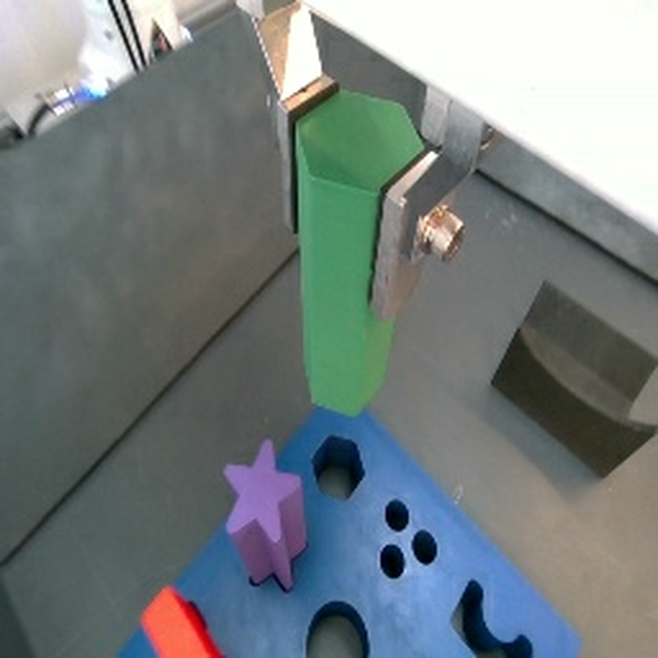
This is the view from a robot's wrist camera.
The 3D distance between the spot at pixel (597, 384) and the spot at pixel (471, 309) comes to 5.5 inches.
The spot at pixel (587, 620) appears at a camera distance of 12.9 inches.
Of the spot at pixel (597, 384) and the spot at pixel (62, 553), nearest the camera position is the spot at pixel (62, 553).
